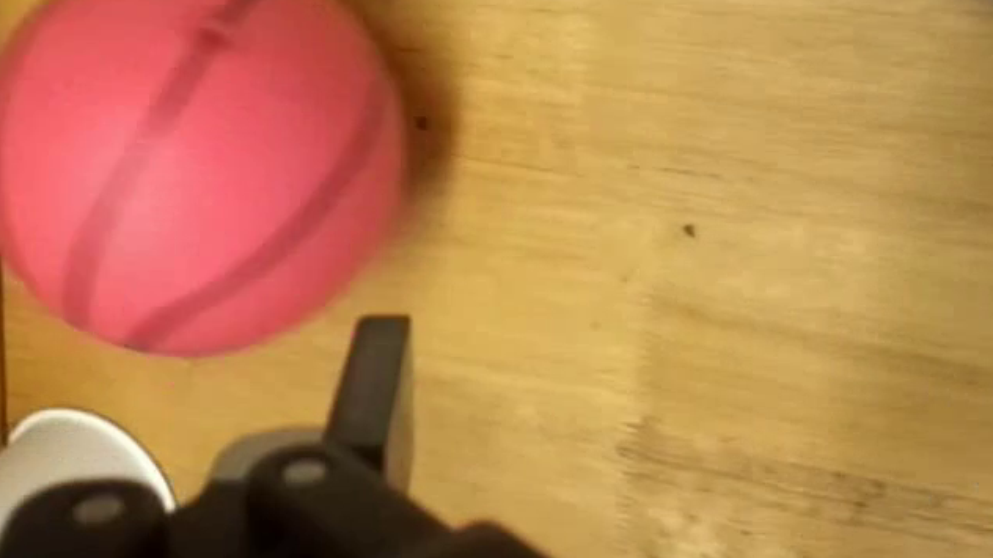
[INFO] camera-to-pink basketball distance: 28.1 centimeters.
[INFO] the pink basketball width estimate: 11.1 centimeters.
